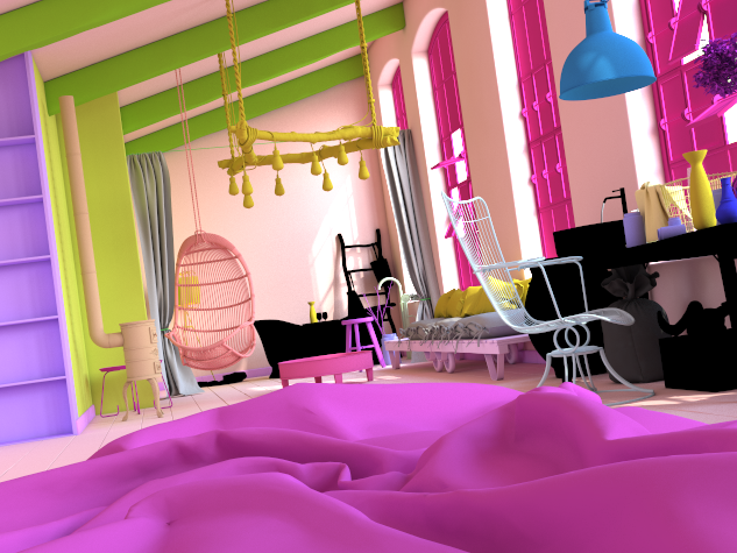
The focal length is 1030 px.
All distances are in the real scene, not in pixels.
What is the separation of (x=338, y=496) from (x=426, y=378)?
303 inches

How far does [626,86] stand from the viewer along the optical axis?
6.08 meters

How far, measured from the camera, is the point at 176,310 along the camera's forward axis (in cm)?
999

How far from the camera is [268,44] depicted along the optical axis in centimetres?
1128

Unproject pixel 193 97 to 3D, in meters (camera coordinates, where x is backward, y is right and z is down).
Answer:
(-11.40, -1.94, -1.99)

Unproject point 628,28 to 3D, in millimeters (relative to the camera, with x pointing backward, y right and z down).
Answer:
(-7069, 1733, -1660)

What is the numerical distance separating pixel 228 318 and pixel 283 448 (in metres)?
12.0

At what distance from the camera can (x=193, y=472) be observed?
1.49 m

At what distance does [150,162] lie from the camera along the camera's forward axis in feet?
38.0

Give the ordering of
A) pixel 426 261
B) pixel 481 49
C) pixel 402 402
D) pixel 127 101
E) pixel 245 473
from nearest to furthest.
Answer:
pixel 245 473
pixel 402 402
pixel 481 49
pixel 127 101
pixel 426 261

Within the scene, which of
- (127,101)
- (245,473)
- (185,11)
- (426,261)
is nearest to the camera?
(245,473)

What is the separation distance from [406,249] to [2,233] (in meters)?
5.33

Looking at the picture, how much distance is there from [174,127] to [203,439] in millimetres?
12127

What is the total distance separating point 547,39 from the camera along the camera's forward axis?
8683mm

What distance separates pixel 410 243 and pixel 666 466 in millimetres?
11131

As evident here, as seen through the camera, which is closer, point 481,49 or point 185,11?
point 185,11

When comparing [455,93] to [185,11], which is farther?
[455,93]

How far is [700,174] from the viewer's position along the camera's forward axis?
5.14 m

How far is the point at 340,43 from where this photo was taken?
11.8 metres

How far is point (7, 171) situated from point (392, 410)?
6731 millimetres

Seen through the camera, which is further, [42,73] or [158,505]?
[42,73]

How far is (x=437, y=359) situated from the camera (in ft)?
30.9

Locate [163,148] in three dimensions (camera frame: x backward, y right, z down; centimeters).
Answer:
(-1330, -266, -166)
